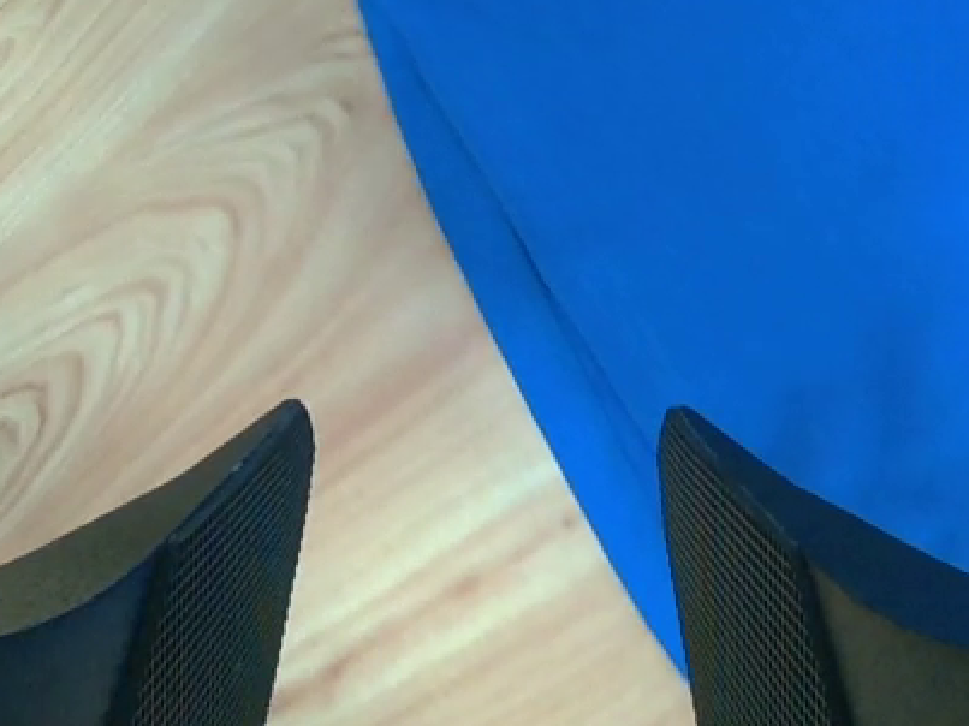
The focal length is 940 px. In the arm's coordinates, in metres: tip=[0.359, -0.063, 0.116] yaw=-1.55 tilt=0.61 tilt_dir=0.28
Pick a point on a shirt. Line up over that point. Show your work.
Shirt: pixel (859, 104)
Going straight down, the gripper lands at: (551, 279)
Gap right in the image ≈ 0.071 m
Gap up in the image ≈ 0.046 m
Image right, in the arm's axes = (cos(yaw), sin(yaw)) = (cos(-1.55), sin(-1.55)) = (0.021, -1.000)
Image up, in the arm's axes = (-sin(yaw), cos(yaw)) = (1.000, 0.021)
Move = gap right × image right + gap up × image up = 0.071 × (0.021, -1.000) + 0.046 × (1.000, 0.021) = (0.047, -0.070) m
Goal = tip + move = (0.359, -0.063) + (0.047, -0.070) = (0.406, -0.133) m
Length of the move = √(0.047² + (-0.070)²) = 0.084 m
Lined up already (within 0.02 m)? 0.084 ≥ 0.02, so no
